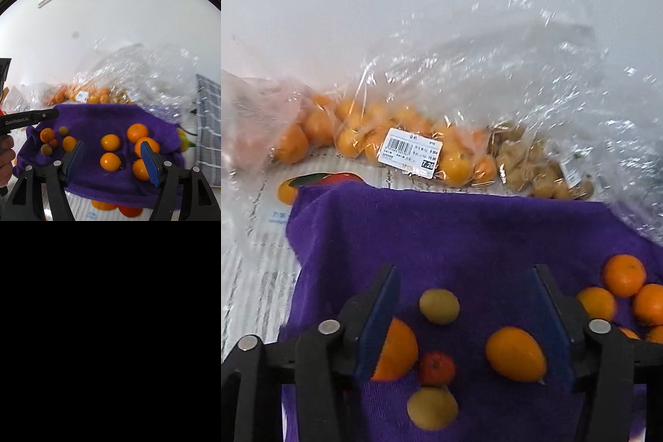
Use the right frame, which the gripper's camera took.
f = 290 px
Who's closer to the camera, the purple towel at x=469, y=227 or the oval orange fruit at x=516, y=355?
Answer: the oval orange fruit
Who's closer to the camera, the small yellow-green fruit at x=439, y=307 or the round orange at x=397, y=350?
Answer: the round orange
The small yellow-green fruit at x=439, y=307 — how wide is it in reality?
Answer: 26 millimetres
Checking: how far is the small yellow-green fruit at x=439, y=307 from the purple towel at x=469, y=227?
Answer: 80 millimetres
